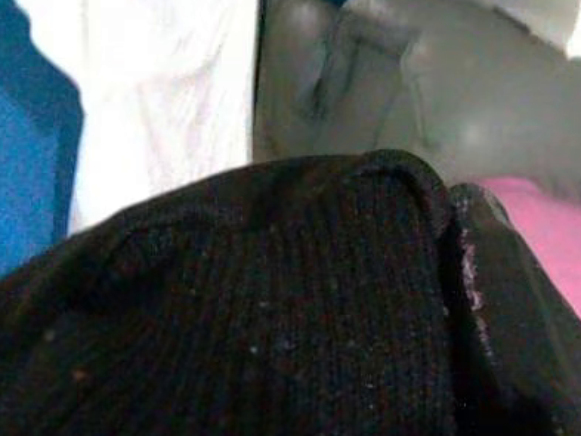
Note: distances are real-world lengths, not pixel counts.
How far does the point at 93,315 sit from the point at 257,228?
0.02 meters

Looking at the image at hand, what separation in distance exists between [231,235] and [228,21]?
75.1cm

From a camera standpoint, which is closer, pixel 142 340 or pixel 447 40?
pixel 142 340

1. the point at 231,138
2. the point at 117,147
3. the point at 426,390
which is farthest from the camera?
the point at 231,138

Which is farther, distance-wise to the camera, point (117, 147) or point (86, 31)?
point (117, 147)

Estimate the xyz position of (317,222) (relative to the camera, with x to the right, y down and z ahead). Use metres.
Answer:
(0.003, 0.000, 0.072)

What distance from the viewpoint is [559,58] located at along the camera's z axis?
883 millimetres

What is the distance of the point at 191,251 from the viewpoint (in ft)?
0.24

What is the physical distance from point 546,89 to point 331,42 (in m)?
0.41

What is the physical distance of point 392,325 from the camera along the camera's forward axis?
6.4 cm

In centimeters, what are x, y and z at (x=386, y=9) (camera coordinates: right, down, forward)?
(15.6, -33.7, 93.3)

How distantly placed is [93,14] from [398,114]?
47.3 cm

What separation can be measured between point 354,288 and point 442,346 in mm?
12

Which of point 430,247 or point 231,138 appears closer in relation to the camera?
point 430,247

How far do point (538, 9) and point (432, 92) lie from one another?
275mm

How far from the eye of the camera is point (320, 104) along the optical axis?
115.0 centimetres

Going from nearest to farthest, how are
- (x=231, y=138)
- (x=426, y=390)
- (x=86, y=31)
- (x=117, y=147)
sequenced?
(x=426, y=390), (x=86, y=31), (x=117, y=147), (x=231, y=138)

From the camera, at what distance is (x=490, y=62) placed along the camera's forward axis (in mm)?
827

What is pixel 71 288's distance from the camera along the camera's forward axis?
73mm

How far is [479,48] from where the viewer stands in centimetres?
85.1

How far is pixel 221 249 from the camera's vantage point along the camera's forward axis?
0.07 m

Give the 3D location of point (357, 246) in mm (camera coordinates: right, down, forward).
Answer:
(8, 3, 69)

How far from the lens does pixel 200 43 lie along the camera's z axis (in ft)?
2.40
